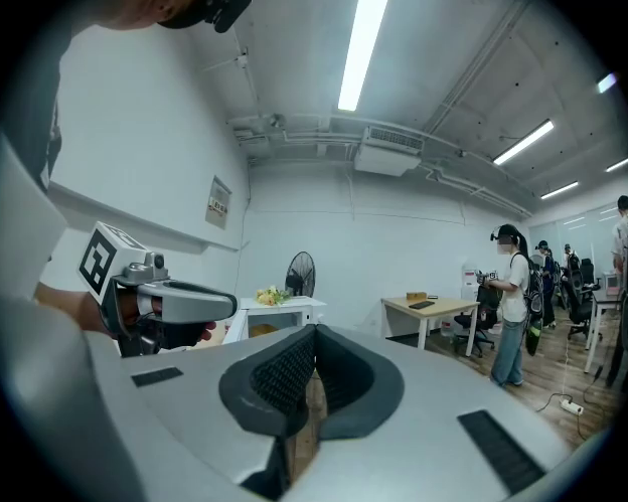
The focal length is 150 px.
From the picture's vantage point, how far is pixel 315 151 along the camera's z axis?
8.009 feet

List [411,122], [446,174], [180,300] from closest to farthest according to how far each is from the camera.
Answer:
[180,300]
[411,122]
[446,174]

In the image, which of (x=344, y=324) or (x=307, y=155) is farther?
(x=307, y=155)

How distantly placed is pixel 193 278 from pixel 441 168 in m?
4.013

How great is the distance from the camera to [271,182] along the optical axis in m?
2.483

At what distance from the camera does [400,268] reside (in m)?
2.334

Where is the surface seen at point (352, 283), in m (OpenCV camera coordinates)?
(0.597, 0.499, 2.278)

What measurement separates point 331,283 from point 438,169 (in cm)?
272.7

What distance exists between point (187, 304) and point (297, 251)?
7.265 ft

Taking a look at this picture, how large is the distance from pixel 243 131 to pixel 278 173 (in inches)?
36.89

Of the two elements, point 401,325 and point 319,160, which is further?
point 319,160

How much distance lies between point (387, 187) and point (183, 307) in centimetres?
310.6

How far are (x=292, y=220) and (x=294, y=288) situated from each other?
3.545ft

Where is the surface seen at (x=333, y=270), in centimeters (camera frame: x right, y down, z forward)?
(30.0, 29.3, 229.7)

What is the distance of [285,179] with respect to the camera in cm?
249.6

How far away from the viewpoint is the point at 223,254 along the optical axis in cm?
189.4

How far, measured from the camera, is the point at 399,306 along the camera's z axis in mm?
1763

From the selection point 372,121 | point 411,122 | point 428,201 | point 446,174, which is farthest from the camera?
point 428,201

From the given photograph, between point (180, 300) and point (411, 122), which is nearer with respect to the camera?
point (180, 300)

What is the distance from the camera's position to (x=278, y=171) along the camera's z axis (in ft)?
8.232

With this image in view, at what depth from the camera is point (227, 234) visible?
6.219ft

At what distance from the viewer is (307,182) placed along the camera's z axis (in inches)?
98.37

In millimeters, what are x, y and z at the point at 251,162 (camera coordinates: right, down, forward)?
(-1125, -1576, 2372)
